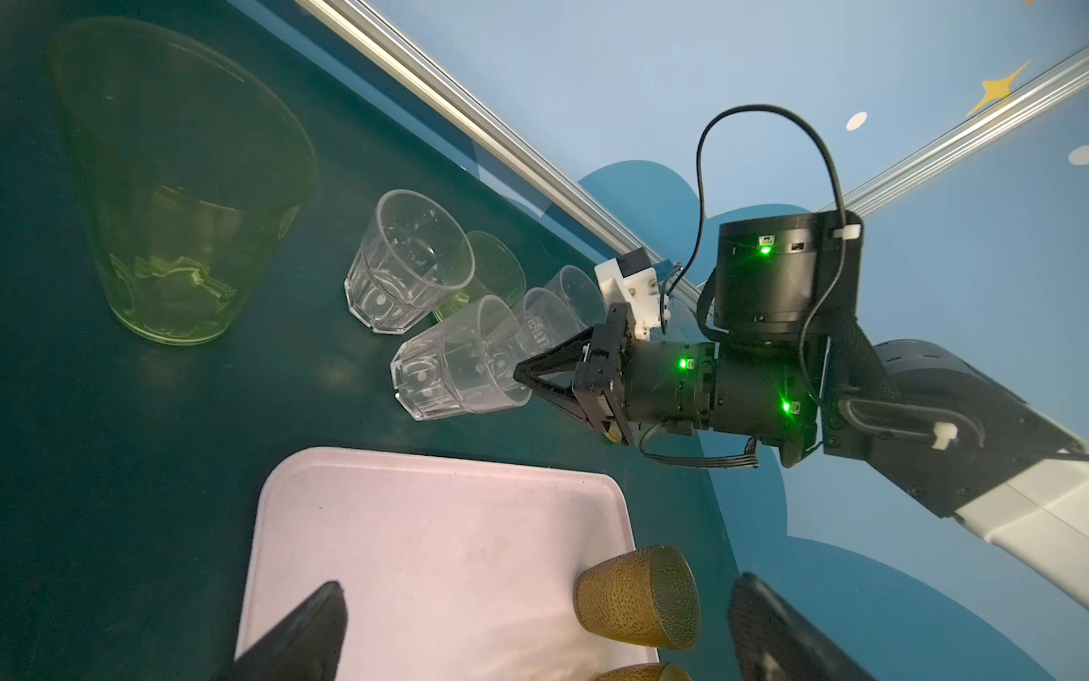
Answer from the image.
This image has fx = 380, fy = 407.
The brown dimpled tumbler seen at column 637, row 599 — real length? 11.0 centimeters
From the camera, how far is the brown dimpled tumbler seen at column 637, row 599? 31.5 centimeters
